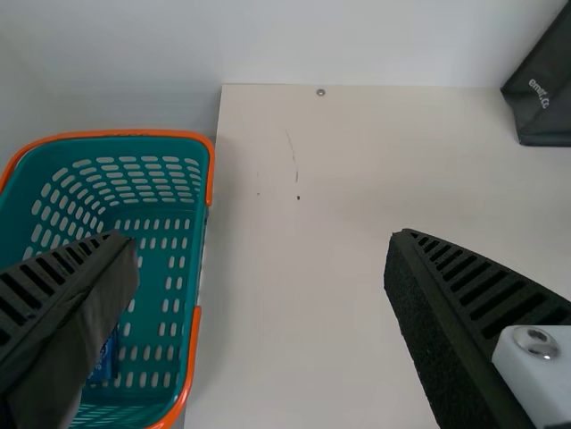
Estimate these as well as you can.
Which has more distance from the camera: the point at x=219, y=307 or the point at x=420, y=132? the point at x=420, y=132
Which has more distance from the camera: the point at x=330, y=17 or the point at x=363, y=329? the point at x=330, y=17
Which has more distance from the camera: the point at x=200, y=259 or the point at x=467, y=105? the point at x=467, y=105
